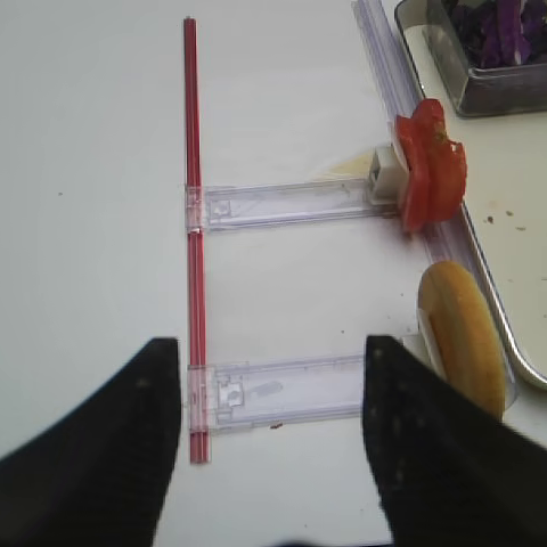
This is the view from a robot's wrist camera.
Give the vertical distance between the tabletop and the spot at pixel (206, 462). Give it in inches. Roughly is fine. about 0 inches
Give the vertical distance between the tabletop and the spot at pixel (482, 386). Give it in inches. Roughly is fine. about 3 inches
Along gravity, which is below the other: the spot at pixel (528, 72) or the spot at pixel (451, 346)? the spot at pixel (528, 72)
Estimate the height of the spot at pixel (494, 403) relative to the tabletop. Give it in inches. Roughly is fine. about 3 inches
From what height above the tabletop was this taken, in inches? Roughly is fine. about 13 inches
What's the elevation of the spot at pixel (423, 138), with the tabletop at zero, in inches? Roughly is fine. about 2 inches
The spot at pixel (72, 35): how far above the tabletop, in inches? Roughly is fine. about 0 inches
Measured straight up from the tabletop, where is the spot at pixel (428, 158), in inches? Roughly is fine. about 2 inches
